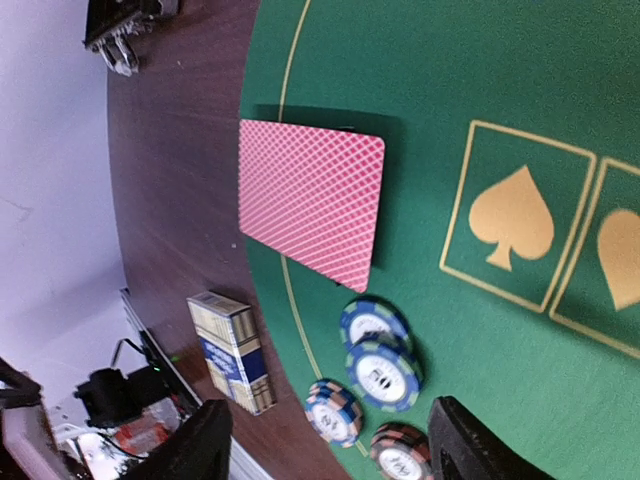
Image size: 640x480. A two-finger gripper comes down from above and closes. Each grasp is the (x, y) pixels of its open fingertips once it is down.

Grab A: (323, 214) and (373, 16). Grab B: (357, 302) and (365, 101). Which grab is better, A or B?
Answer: B

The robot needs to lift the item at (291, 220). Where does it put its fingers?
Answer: [[304, 272], [314, 100]]

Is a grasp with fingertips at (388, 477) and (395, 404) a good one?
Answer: No

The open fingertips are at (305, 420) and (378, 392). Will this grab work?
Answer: No

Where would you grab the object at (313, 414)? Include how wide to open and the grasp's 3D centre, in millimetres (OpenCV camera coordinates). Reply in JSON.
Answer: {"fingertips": [[338, 358], [348, 458]], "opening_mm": 88, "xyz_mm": [12, 107, 185]}

